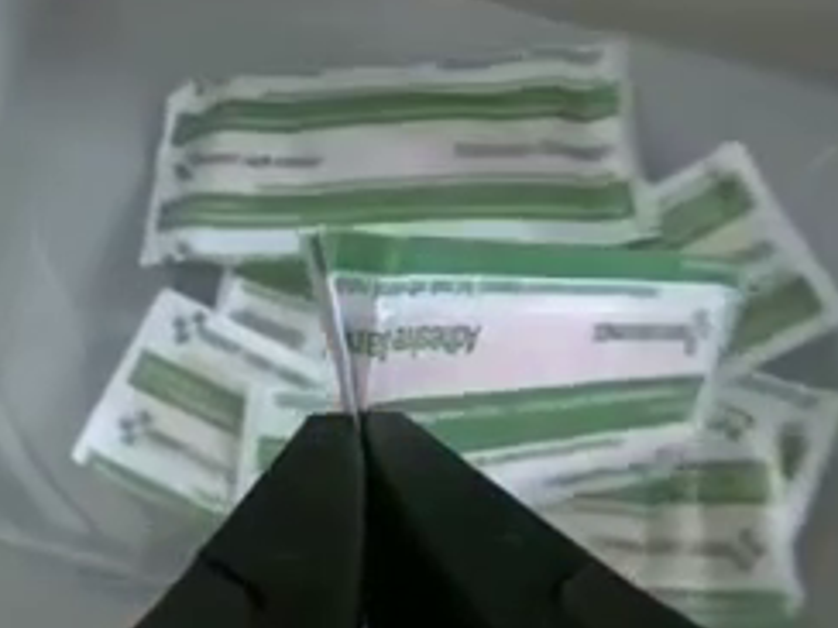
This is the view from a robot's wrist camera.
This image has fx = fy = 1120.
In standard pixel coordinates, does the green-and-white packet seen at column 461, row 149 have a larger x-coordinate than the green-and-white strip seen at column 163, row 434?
Yes
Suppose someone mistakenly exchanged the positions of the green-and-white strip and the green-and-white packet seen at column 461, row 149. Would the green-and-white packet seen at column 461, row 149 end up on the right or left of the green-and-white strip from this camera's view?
Left
